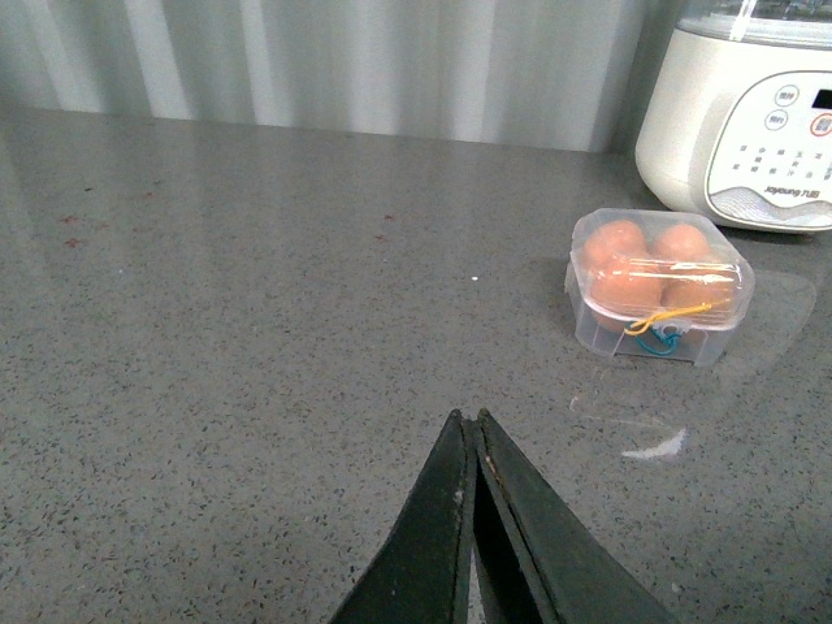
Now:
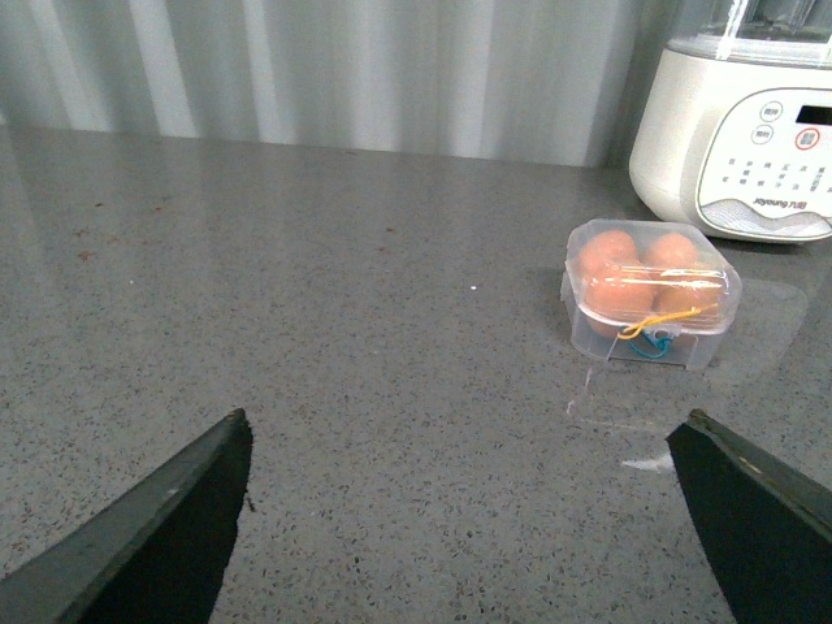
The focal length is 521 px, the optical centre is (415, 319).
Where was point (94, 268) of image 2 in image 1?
[82, 256]
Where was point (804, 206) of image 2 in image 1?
[816, 194]
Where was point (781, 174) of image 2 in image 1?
[795, 162]
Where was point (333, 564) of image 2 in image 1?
[327, 574]
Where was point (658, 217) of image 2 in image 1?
[666, 206]
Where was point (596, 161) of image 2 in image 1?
[600, 147]
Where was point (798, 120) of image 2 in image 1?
[815, 105]
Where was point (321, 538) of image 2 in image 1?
[315, 546]
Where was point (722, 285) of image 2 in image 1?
[734, 279]
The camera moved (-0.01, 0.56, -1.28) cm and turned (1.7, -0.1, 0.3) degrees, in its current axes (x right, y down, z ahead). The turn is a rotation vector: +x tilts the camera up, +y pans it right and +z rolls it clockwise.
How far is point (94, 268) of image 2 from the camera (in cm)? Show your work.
In image 1: (82, 256)
Lens distortion: small
With the camera's turn undone = (82, 256) rotated by (-1.7, 0.1, -0.3) degrees = (84, 273)
Shift in x = 84 - 94 = -10 px
Pixels from centre = 84 - 415 = -331 px
Depth = (focal length × move right - pixels from centre × move ahead) / shift = (521 × (-0.01) - (-331) × (-1.28)) / (-10) = (-5.21 - 423.68) / (-10) = -428.89 / (-10) = 42.9 cm
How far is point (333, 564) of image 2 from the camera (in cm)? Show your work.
In image 1: (327, 574)
Lens distortion: small
With the camera's turn undone = (327, 574) rotated by (-1.7, 0.1, -0.3) degrees = (328, 594)
Shift in y = 594 - 564 = 30 px
Pixels from centre = 594 - 319 = 275 px
Depth = (focal length × move down - pixels from centre × move ahead) / shift = (521 × 0.56 - 275 × (-1.28)) / 30 = (291.76 - (-352)) / 30 = 643.76 / 30 = 21.5 cm
